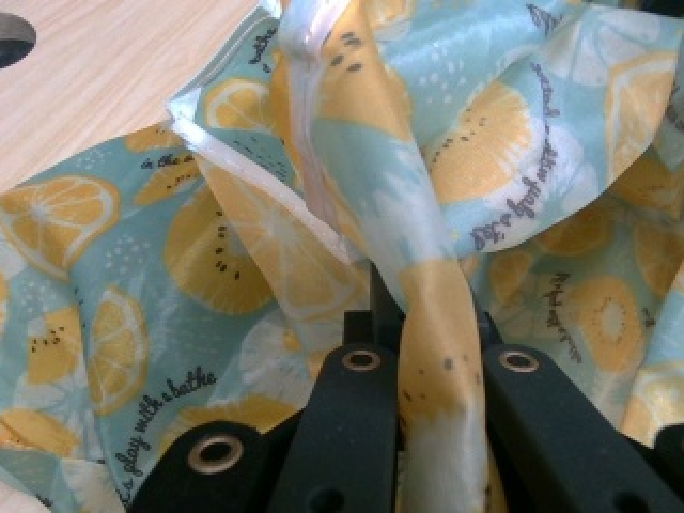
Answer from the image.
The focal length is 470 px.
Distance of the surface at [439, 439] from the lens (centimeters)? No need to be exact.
6
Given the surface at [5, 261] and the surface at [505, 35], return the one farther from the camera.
surface at [5, 261]
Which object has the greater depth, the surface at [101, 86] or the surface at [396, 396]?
surface at [101, 86]
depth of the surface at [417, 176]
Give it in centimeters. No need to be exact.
7
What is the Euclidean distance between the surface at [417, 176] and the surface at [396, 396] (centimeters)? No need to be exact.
3
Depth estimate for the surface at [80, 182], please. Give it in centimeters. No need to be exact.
21
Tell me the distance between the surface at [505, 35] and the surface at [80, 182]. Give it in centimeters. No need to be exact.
19
